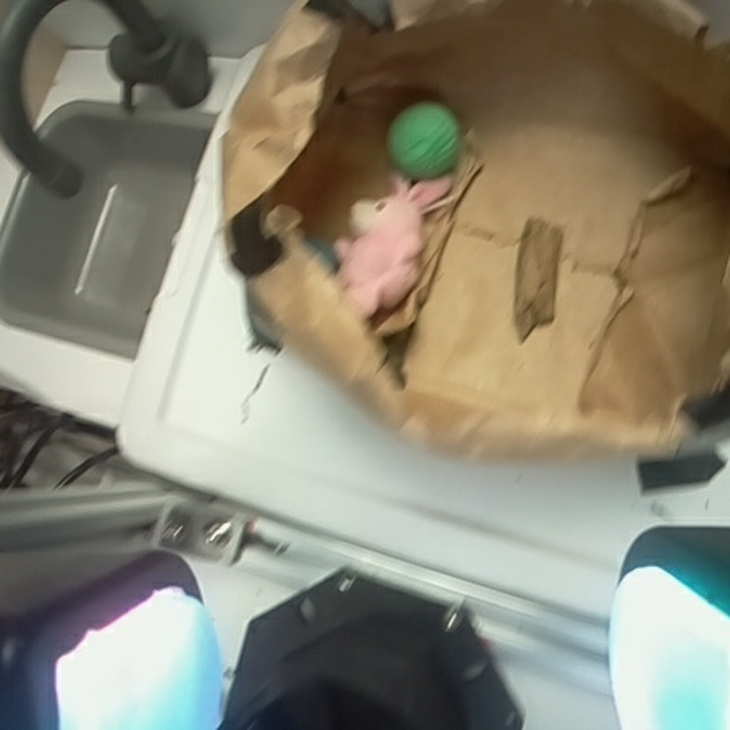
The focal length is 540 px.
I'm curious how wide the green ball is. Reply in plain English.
Close to 4.0 centimeters.
